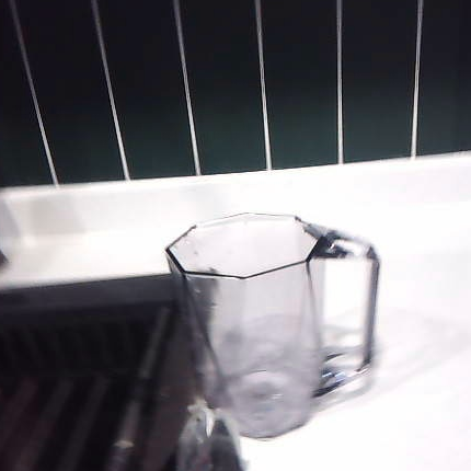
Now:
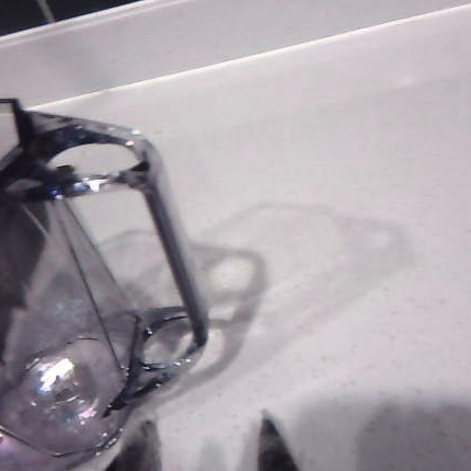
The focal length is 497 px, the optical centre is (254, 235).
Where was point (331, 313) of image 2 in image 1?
[429, 368]
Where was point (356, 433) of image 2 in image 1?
[459, 424]
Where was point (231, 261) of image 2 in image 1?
[353, 335]
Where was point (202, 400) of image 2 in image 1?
[357, 405]
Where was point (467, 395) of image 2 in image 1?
out of view
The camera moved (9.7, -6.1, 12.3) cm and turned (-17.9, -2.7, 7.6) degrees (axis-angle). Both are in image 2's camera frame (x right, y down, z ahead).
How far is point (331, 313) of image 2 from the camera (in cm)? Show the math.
Match in image 1: (429, 368)
Lens distortion: small
With the camera's turn undone = (429, 368) rotated by (17.9, 2.7, -7.6) degrees = (457, 186)
Shift in y = 186 - 313 = -127 px
Pixels from centre = 186 - 235 = -49 px
Depth = (focal length * move down - pixels from centre * move ahead) / shift = (497 * (-6.1) - (-49) * 12.3) / (-127) = (-3031.7 - (-602.7)) / (-127) = -2429 / (-127) = 19.1 cm
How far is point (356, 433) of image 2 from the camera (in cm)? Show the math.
Match in image 1: (459, 424)
Lens distortion: small
With the camera's turn undone = (459, 424) rotated by (17.9, 2.7, -7.6) degrees = (487, 234)
Shift in y = 234 - 433 = -199 px
Pixels from centre = 234 - 235 = -1 px
Depth = (focal length * move down - pixels from centre * move ahead) / shift = (497 * (-6.1) - (-1) * 12.3) / (-199) = (-3031.7 - (-12.3)) / (-199) = -3019.4 / (-199) = 15.2 cm
